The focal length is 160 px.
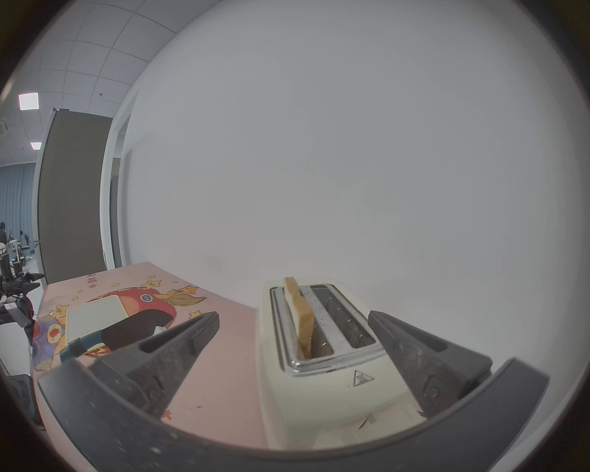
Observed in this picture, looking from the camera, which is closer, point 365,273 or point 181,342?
point 181,342

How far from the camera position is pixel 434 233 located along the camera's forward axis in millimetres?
244

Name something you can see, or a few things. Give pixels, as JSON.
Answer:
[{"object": "lit square lamp", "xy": [28, 102]}]

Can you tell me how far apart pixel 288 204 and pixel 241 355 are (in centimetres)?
32.7

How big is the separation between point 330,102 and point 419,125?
0.20 metres

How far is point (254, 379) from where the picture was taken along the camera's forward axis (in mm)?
203

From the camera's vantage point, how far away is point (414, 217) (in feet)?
0.85

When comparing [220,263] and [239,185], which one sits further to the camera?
[220,263]

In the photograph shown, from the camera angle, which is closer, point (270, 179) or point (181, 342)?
point (181, 342)

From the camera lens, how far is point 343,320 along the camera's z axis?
0.16m

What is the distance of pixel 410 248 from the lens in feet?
0.87

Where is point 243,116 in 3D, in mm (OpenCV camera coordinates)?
(-145, -335, 375)

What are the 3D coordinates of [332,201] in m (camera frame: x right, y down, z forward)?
(0.076, -0.069, 0.313)

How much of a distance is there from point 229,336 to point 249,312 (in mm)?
99

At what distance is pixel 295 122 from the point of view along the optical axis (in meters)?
0.33

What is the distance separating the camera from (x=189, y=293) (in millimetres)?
452

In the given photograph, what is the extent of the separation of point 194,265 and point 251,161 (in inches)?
15.87

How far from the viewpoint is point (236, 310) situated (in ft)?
1.32
